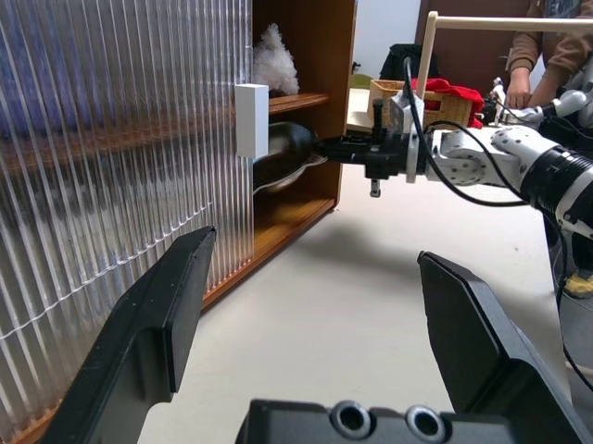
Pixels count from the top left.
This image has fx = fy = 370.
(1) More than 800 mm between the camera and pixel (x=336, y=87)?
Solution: No
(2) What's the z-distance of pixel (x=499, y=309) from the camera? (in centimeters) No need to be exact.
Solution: It's about 8 cm away.
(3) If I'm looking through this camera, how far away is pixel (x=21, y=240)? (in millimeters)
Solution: Somewhere near 175 mm.
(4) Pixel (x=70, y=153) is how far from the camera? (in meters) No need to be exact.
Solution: 0.18 m or so.
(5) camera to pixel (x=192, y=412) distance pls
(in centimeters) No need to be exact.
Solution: Roughly 24 cm.
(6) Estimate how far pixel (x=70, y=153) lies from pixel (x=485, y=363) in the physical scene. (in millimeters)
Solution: About 200 mm.
